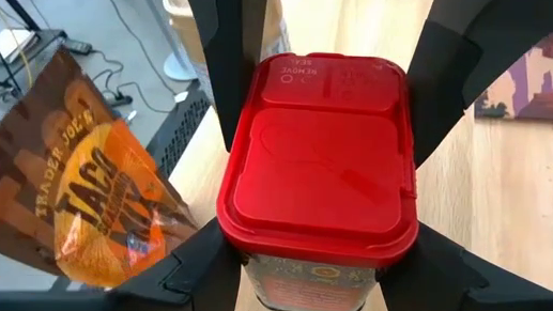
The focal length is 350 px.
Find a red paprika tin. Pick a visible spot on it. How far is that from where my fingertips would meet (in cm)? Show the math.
Where the fingertips would meet: at (309, 224), depth ≈ 11.0 cm
Red paprika tin: at (319, 217), depth ≈ 7.5 cm
Forward = object depth - fingertip depth = 7.5 - 11.0 = -3.5 cm
Right of the fingertips ≈ -0.1 cm
Down from the fingertips ≈ -0.8 cm
Distance = √(forward² + right² + down²) = √((-3.5)² + (-0.1)² + (-0.8)²) = 3.6 cm
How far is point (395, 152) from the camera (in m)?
0.082
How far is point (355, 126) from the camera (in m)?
0.086
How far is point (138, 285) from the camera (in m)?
0.061
